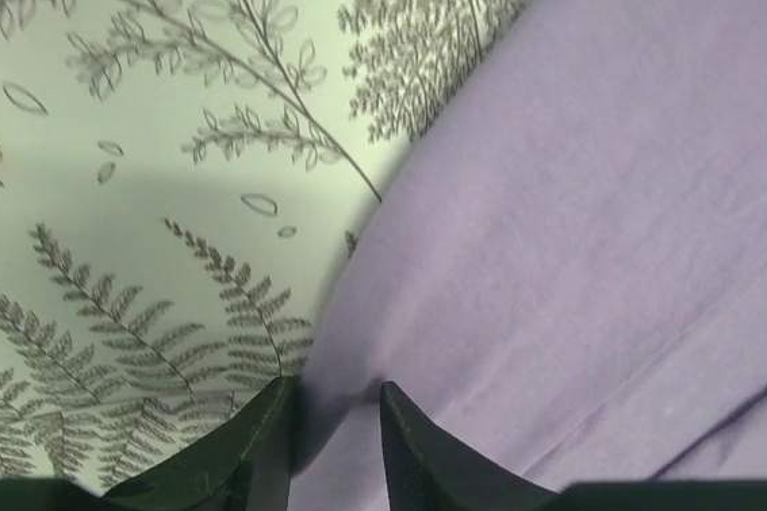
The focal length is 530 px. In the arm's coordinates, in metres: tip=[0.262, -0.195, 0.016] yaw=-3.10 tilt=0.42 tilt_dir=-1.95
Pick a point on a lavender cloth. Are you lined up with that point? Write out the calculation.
Lavender cloth: pixel (560, 279)
Going straight down, the gripper lands at: (333, 390)
Error right in the picture ≈ 0.062 m
Error up in the picture ≈ 0.030 m
Picture right, in the arm's axes = (cos(yaw), sin(yaw)) = (cos(-3.10), sin(-3.10)) = (-0.999, -0.042)
Picture up, in the arm's axes = (-sin(yaw), cos(yaw)) = (0.042, -0.999)
Move = error right * picture right + error up * picture up = 0.062 * (-0.999, -0.042) + 0.030 * (0.042, -0.999) = (-0.061, -0.033) m
New position = tip + move = (0.262, -0.195) + (-0.061, -0.033) = (0.201, -0.228) m
Length of the move = sqrt((-0.061)^2 + (-0.033)^2) = 0.069 m
Lined up (within 0.02 m)? 0.069 >= 0.02, so no
